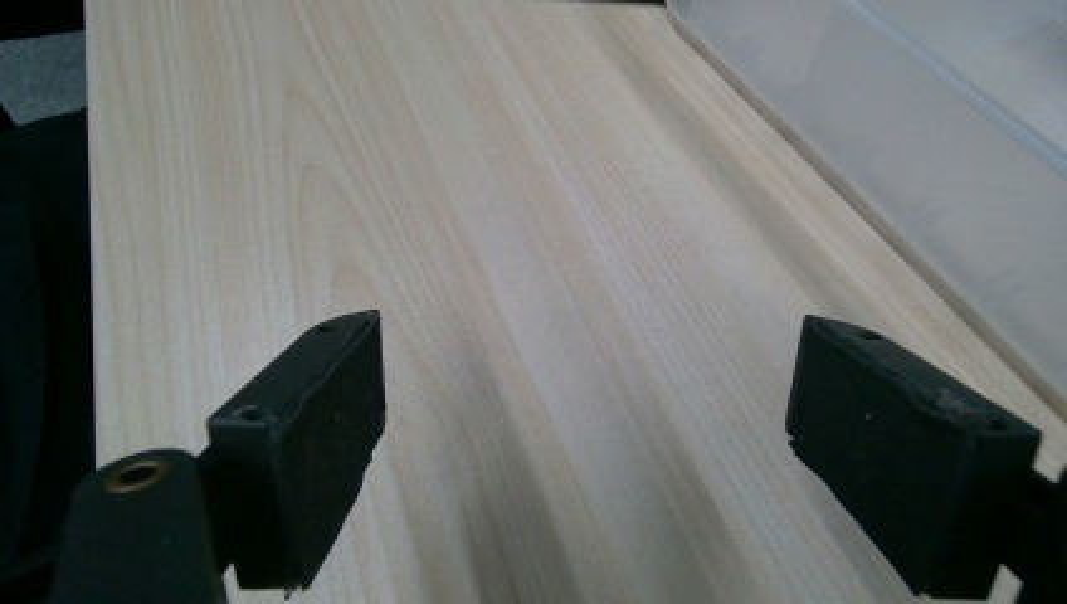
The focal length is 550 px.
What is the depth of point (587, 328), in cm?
14.6
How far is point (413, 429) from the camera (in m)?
0.135
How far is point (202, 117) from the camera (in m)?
0.192
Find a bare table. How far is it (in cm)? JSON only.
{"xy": [504, 252], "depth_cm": 15.9}
